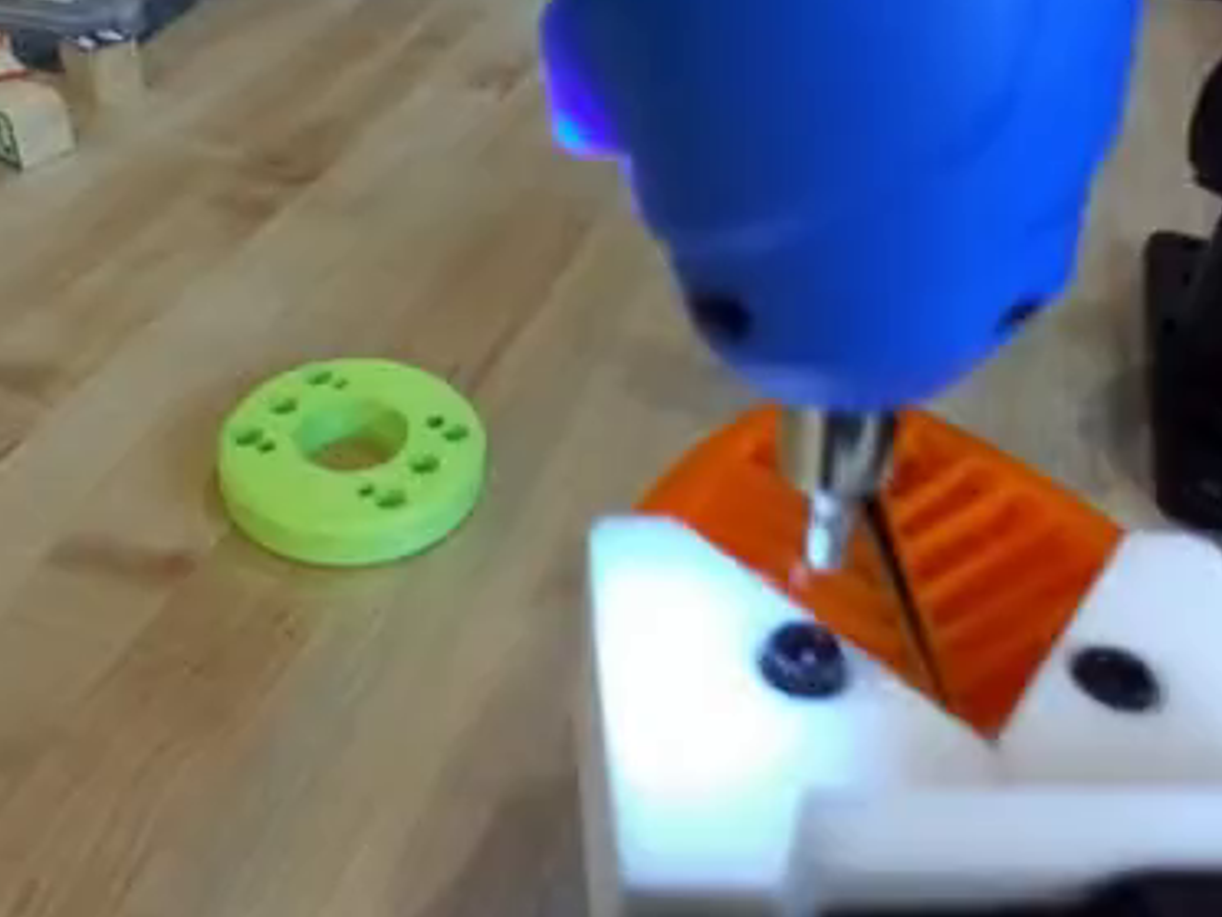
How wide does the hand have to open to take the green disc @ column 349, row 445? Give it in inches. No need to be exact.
roughly 3 inches
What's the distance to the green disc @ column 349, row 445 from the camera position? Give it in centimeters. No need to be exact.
roughly 42 centimeters
